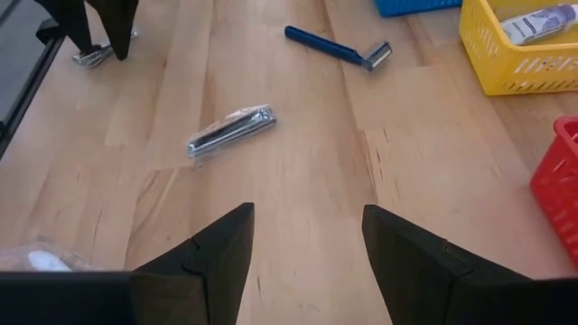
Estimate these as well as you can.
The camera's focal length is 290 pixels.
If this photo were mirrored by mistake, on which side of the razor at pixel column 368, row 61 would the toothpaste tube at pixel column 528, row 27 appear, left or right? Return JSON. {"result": "left"}
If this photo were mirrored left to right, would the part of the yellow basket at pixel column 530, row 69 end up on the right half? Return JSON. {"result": "no"}
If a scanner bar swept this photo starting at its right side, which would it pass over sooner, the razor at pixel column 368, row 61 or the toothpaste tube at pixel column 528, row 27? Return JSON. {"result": "the toothpaste tube"}
